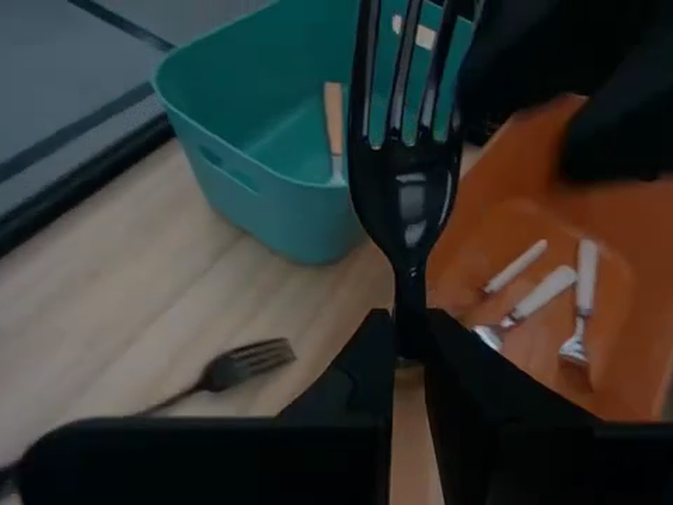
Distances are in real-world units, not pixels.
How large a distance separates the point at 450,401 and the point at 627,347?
1.091 feet

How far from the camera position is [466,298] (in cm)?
38.3

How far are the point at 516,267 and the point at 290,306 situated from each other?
20.4cm

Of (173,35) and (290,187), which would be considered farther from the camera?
(173,35)

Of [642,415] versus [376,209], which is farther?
[642,415]

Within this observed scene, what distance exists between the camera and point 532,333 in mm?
369

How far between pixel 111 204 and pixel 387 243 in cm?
37.4

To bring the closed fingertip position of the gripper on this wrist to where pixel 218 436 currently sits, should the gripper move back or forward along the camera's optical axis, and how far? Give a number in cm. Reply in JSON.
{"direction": "back", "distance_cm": 7.3}

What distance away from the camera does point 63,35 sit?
1973 millimetres

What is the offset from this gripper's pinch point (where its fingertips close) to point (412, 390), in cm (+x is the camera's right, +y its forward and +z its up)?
(3.8, 22.5, -8.3)

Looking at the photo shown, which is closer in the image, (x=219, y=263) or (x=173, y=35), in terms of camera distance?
(x=219, y=263)

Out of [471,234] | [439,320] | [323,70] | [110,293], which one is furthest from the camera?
[323,70]

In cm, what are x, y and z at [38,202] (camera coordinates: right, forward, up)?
(-24.3, 39.0, 4.1)

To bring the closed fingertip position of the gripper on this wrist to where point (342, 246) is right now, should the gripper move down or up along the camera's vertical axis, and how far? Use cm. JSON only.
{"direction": "up", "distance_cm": 2.5}

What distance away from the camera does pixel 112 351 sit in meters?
0.336

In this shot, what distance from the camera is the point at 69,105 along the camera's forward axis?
1.720 m

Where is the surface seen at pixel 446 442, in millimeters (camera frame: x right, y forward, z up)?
(20, 79, -34)

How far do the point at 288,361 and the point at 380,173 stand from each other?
258 mm

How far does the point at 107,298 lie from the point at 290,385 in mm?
157

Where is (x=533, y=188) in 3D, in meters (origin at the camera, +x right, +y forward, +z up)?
(0.197, 0.438, 0.064)

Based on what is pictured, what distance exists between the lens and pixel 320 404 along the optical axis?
0.206 ft

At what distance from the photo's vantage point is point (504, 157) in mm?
400

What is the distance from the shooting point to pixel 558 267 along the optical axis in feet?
1.330

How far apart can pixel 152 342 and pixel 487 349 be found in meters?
0.311

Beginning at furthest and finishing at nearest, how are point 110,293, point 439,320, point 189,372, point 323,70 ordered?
point 323,70, point 110,293, point 189,372, point 439,320

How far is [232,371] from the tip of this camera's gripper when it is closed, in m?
0.242

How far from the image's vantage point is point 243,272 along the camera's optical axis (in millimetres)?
384
